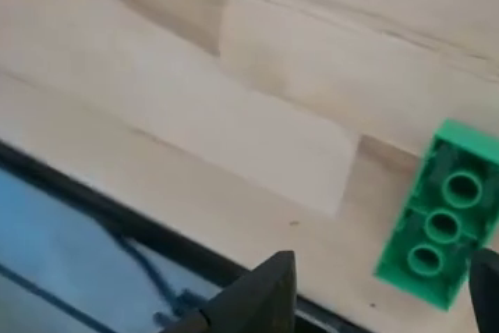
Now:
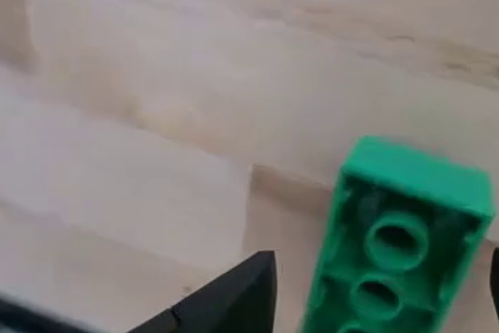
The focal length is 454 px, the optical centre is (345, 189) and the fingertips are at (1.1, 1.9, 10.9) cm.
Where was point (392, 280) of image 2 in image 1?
[454, 215]
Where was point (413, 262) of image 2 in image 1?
[471, 203]
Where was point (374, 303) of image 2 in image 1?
[440, 230]
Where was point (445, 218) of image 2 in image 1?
[495, 175]
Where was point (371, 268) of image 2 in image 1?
[441, 205]
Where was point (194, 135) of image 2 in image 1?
[323, 108]
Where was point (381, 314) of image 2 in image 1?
[444, 239]
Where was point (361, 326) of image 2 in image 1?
[429, 247]
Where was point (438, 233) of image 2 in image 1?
[488, 185]
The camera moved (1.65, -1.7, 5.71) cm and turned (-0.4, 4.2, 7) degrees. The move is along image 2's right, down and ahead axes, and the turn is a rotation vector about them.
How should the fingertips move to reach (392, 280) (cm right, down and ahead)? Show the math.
Same point in image 1: (454, 215)
Lens distortion: small
With the camera's turn undone = (454, 215) rotated by (0.4, -4.2, -7) degrees = (422, 200)
Disparity in y = 200 - 280 = -80 px
Pixels from centre = 200 - 189 = 11 px
Depth = (focal length * move down - pixels from centre * move ahead) / disparity = (454 * (-1.7) - 11 * 5.71) / (-80) = (-771.8 - 62.81) / (-80) = -834.61 / (-80) = 10.4 cm
Right of the camera = (x - centre x) * depth / focal length = (392 - 345) * 10.4 / 454 = 1.1 cm
Down from the camera = (y - centre y) * depth / focal length = (280 - 189) * 10.4 / 454 = 2.1 cm
From the fingertips = (right, down, depth) - fingertips = (1.1, 2.1, 10.4) - (1.1, 1.9, 10.9) = (0.0, 0.2, -0.5) cm
Between the fingers? yes
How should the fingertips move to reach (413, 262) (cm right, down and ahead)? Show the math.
Same point in image 1: (471, 203)
Lens distortion: small
With the camera's turn undone = (471, 203) rotated by (0.4, -4.2, -7) degrees = (436, 186)
Disparity in y = 186 - 262 = -76 px
Pixels from centre = 186 - 189 = -3 px
Depth = (focal length * move down - pixels from centre * move ahead) / disparity = (454 * (-1.7) - (-3) * 5.71) / (-76) = (-771.8 - (-17.13)) / (-76) = -754.67 / (-76) = 9.9 cm
Right of the camera = (x - centre x) * depth / focal length = (413 - 345) * 9.9 / 454 = 1.5 cm
Down from the camera = (y - centre y) * depth / focal length = (262 - 189) * 9.9 / 454 = 1.6 cm
From the fingertips = (right, down, depth) - fingertips = (1.5, 1.6, 9.9) - (1.1, 1.9, 10.9) = (0.4, -0.3, -1.0) cm
Between the fingers? yes
